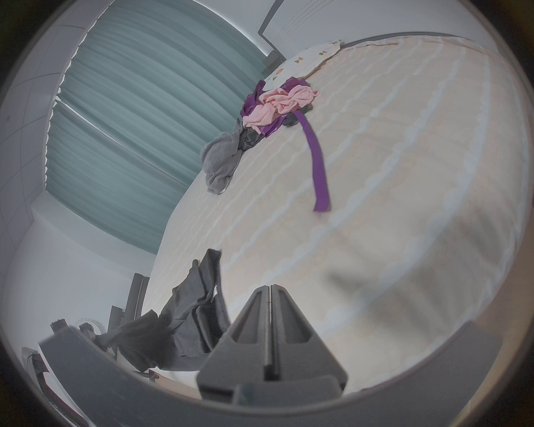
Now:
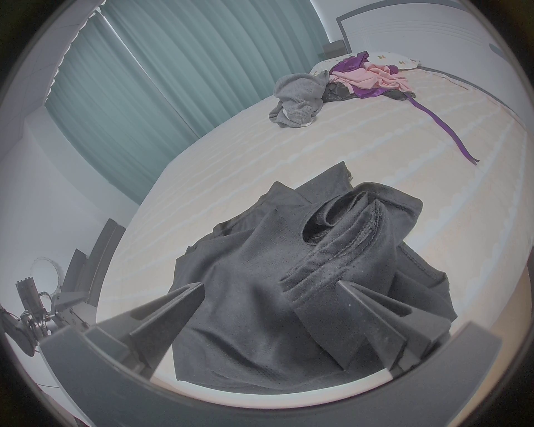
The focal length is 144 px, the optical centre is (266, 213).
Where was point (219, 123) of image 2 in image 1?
[200, 168]
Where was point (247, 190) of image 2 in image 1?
[190, 261]
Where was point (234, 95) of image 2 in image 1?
[203, 141]
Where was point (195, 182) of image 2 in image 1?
[176, 247]
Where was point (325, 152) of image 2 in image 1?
[219, 228]
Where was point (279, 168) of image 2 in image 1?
[202, 243]
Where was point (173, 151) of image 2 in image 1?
[171, 203]
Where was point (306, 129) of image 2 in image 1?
[221, 196]
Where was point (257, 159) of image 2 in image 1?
[197, 231]
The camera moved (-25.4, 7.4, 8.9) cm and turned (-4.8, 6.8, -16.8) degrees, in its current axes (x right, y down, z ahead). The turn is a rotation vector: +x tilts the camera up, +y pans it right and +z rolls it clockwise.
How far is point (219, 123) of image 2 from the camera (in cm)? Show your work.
Match in image 1: (200, 168)
Lens distortion: too large to triangulate
Depth by eye ≈ 135.6 cm
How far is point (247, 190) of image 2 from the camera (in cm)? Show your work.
Match in image 1: (190, 261)
Lens distortion: too large to triangulate
Depth by eye ≈ 26.5 cm
